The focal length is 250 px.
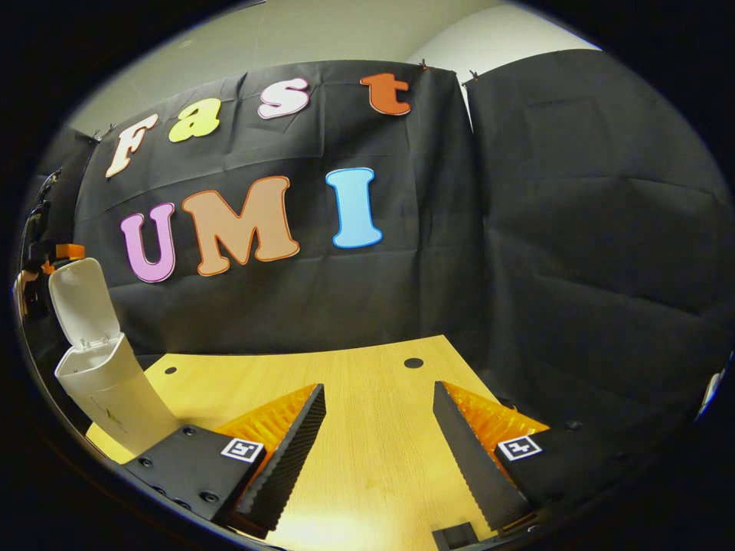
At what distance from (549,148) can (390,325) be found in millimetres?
966

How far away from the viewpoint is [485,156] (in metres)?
0.925

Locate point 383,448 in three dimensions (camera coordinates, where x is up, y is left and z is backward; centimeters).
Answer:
(-36.0, -2.7, -35.9)

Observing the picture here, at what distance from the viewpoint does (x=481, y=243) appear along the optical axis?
1.045 metres

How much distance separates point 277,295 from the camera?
2.709 feet

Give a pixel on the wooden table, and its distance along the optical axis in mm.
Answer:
(365,367), 682 mm

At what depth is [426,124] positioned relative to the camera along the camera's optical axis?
0.855m

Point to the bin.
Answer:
(112, 390)

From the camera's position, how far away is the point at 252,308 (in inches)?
31.92

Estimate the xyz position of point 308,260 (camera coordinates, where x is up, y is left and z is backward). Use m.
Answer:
(0.061, 0.199, -0.836)

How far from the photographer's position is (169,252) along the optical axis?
26.94 inches

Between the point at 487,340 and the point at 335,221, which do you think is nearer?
the point at 335,221

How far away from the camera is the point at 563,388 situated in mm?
650

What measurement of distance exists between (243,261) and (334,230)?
13.14 inches

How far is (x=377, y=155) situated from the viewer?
2.767 feet

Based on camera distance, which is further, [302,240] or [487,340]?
[487,340]

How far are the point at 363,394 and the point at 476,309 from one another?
0.777 meters

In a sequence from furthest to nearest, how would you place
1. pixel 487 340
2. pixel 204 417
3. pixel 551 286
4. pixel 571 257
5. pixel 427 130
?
1. pixel 487 340
2. pixel 427 130
3. pixel 551 286
4. pixel 571 257
5. pixel 204 417

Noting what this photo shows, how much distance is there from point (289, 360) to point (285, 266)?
353 mm
